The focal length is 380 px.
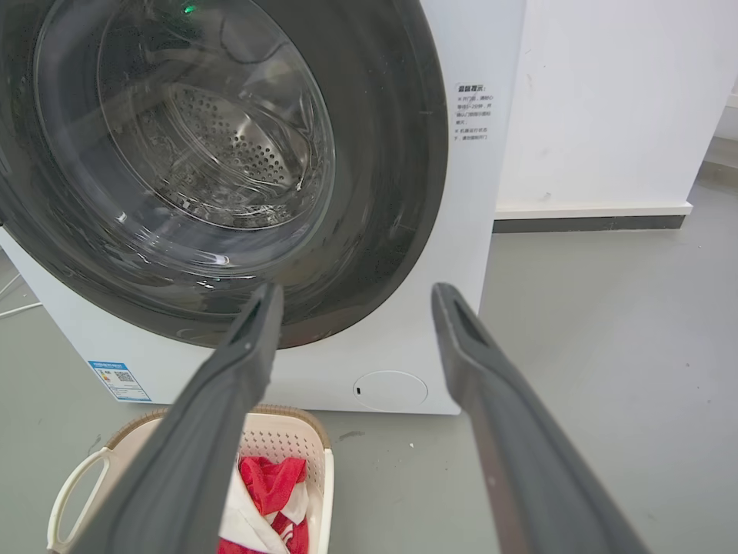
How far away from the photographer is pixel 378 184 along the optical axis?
354 millimetres

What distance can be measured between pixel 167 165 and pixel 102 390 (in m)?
0.562

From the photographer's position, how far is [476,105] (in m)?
0.336

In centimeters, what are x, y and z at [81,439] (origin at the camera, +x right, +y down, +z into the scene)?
(-52.2, 29.6, 65.2)

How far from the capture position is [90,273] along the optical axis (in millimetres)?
440

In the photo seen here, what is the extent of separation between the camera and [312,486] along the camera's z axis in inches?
20.62

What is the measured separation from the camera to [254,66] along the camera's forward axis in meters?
0.361

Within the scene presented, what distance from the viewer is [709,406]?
0.627 meters

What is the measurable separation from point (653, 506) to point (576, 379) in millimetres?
216

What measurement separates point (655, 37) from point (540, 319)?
613 millimetres

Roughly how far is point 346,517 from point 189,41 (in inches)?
24.04

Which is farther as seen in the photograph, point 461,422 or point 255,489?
point 461,422

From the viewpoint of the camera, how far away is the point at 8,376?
784 mm

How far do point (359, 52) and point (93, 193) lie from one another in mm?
342

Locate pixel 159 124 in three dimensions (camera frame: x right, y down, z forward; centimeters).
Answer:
(-23.5, -17.1, 40.8)

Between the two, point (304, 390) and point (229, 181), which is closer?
point (229, 181)

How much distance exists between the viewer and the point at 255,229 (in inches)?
18.45

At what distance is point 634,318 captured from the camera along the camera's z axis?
793 millimetres

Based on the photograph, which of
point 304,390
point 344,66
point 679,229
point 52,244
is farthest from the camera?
point 679,229

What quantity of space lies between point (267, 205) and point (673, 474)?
0.682m

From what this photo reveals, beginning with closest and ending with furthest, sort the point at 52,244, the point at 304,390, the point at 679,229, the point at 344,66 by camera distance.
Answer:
the point at 344,66 < the point at 52,244 < the point at 304,390 < the point at 679,229

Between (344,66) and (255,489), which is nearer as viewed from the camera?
(344,66)

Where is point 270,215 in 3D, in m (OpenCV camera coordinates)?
(-0.123, -0.077, 0.463)
